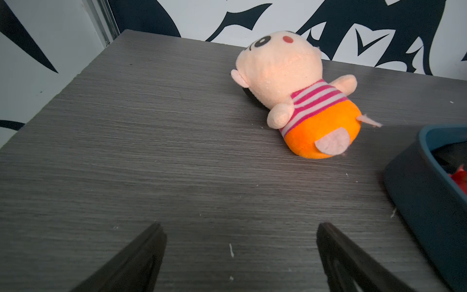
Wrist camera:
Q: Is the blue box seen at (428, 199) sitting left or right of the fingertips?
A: Going by the photo, right.
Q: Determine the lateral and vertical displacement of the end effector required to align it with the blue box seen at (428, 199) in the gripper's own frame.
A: Shift 18.2 cm right and 2.7 cm down.
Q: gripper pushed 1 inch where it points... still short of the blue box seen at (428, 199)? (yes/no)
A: yes
